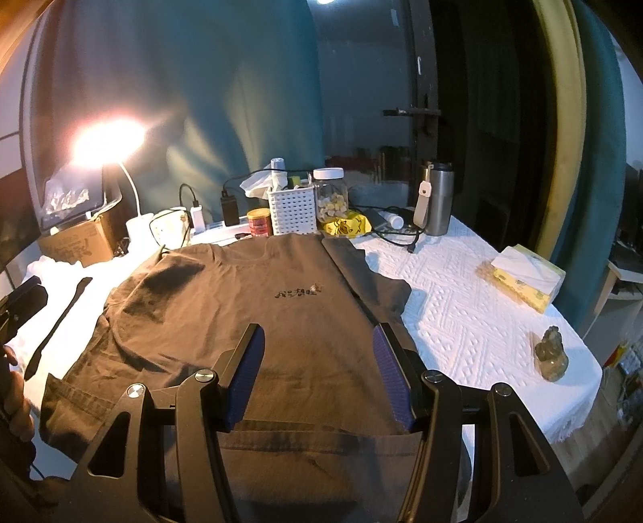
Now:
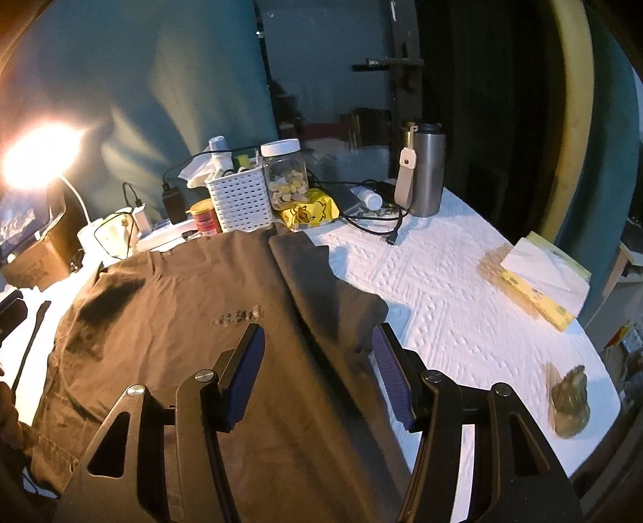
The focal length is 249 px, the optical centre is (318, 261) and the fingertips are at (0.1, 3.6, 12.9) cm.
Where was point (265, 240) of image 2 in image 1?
[318, 241]
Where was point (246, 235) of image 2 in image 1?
[302, 236]
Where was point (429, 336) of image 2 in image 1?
[440, 308]
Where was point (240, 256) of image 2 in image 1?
[298, 251]
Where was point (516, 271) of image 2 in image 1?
[503, 268]
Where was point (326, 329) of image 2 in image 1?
[370, 297]
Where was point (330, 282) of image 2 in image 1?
[369, 273]
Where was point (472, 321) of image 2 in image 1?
[470, 302]
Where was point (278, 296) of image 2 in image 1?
[333, 278]
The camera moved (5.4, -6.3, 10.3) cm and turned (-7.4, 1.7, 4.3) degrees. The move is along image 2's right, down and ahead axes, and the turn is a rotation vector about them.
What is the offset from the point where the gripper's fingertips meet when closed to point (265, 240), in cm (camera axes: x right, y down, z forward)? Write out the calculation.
Match in image 1: (318, 241)
Lens distortion: small
Corrected for the turn = (318, 241) rotated by (7.4, -1.7, -4.3) degrees = (308, 208)
Parallax in x = 308 - 265 = 43 px
Pixels from centre = 308 - 318 = -10 px
Depth = (focal length * move right - pixels from centre * move ahead) / parallax = (249 * 5.4 - (-10) * 10.3) / 43 = (1344.6 - (-103)) / 43 = 1447.6 / 43 = 33.7 cm
Right of the camera: about -7.3 cm
Down from the camera: about -2.9 cm
From the fingertips = (right, down, depth) - fingertips = (-7.3, -2.9, 33.7) - (0.1, 3.6, 12.9) = (-7.4, -6.5, 20.8) cm
Is that point where the fingertips would close? no
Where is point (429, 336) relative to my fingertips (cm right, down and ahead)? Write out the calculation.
Match in image 1: (440, 308)
Lens distortion: noticeable, but triangulation still works here
Corrected for the turn = (440, 308) rotated by (7.4, -1.7, -4.3) degrees = (431, 266)
Parallax in y = 266 - 336 = -70 px
Pixels from centre = 266 - 261 = 5 px
Depth = (focal length * move down - pixels from centre * move ahead) / parallax = (249 * (-6.3) - 5 * 10.3) / (-70) = (-1568.7 - 51.5) / (-70) = -1620.2 / (-70) = 23.1 cm
Right of the camera: about 11.5 cm
Down from the camera: about 7.8 cm
From the fingertips = (right, down, depth) - fingertips = (11.5, 7.8, 23.1) - (0.1, 3.6, 12.9) = (11.4, 4.2, 10.2) cm
Is that point where the fingertips would close? no
